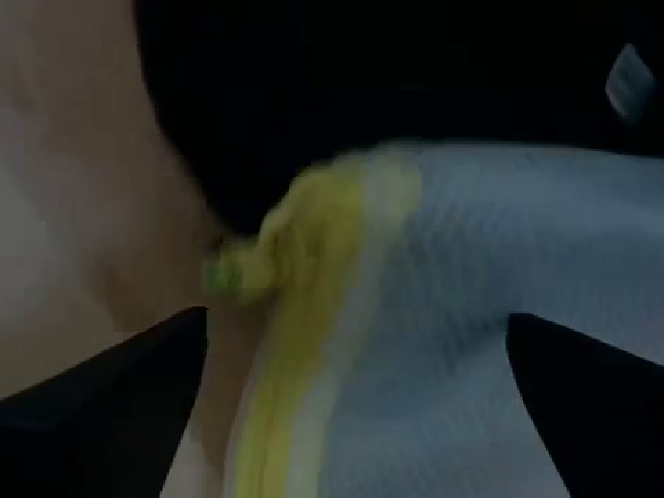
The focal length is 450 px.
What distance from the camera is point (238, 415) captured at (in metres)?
0.150

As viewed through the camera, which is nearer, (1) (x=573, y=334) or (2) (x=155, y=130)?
(1) (x=573, y=334)

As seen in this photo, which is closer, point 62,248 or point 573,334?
point 573,334

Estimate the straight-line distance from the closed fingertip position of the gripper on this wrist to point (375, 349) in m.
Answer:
0.010

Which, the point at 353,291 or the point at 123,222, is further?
the point at 123,222

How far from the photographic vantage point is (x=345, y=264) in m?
0.107

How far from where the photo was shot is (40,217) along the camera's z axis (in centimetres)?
13.1

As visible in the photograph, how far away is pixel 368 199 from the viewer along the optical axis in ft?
0.342

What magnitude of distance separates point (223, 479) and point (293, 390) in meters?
0.056

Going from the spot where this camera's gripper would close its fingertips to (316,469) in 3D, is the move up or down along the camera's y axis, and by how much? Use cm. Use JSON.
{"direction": "down", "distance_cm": 4.0}

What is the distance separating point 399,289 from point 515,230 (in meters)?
0.035

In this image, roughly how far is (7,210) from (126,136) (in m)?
0.042

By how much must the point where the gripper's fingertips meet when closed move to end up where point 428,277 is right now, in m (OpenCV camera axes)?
(0.018, -0.012, 0.004)

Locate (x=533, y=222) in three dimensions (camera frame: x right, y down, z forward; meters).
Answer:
(0.053, -0.007, 0.120)

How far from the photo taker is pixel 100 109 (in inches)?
5.56

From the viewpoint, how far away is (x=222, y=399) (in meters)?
0.148

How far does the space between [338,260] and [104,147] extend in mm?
89

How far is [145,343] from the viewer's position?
0.267 ft

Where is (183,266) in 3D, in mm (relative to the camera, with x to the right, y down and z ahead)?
(-50, 6, 149)

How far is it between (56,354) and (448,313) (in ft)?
0.372

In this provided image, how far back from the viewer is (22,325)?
126 mm

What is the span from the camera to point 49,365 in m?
0.128

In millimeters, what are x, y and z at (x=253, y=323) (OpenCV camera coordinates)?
(-27, 26, 155)

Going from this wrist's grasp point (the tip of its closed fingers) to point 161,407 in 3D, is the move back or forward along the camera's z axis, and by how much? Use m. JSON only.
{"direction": "back", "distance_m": 0.030}

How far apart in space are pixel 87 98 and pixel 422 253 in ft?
0.377
